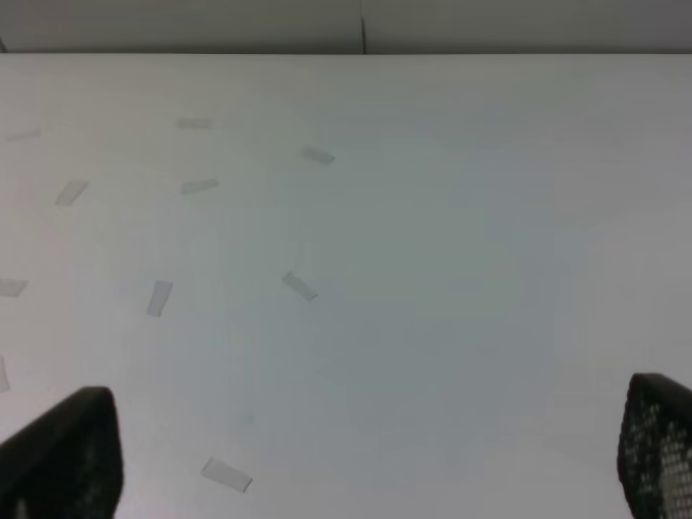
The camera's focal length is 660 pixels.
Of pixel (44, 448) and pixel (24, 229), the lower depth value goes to pixel (44, 448).
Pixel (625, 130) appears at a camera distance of 55.1 cm.
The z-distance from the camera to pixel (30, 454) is 9.7 cm.
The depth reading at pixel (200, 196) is 52.8 cm.
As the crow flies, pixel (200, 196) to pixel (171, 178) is 3.5 cm.
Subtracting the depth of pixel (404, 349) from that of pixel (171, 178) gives 11.6 cm.
